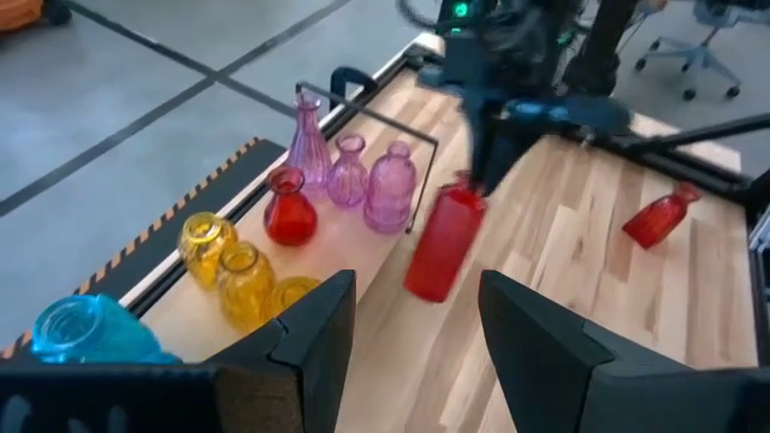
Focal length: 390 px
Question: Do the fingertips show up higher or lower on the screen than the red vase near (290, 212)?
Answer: lower

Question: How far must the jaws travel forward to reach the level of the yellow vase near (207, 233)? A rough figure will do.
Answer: ~27 centimetres

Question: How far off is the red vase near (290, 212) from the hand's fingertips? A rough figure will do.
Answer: ~38 centimetres

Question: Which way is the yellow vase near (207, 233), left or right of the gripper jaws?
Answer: left

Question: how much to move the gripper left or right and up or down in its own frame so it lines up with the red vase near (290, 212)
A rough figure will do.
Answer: left by 13 centimetres and down by 10 centimetres

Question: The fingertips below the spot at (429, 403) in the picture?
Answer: no

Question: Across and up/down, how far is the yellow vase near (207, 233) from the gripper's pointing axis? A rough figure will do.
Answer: left by 19 centimetres and down by 9 centimetres

